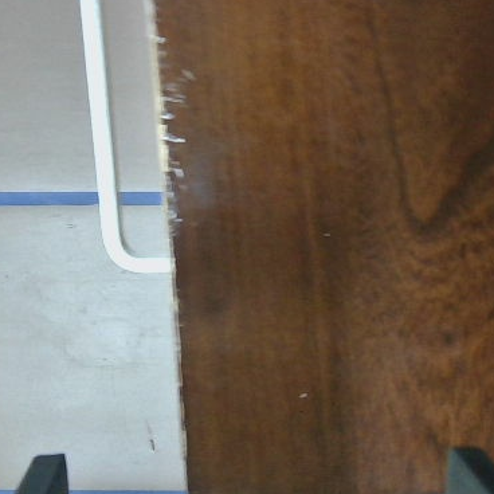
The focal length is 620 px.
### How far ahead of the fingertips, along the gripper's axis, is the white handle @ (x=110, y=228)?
0.146 meters.

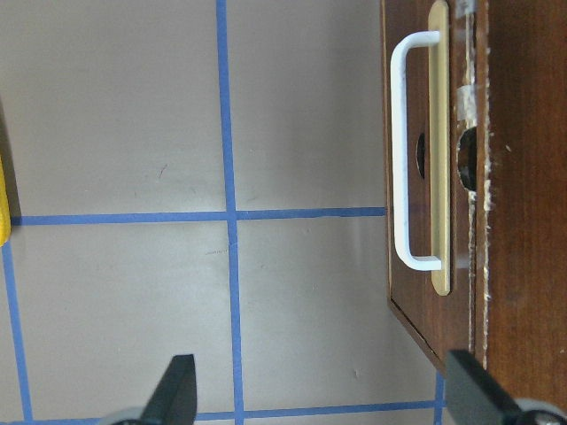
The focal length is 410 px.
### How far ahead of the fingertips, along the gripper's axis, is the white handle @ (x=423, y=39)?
0.136 meters.

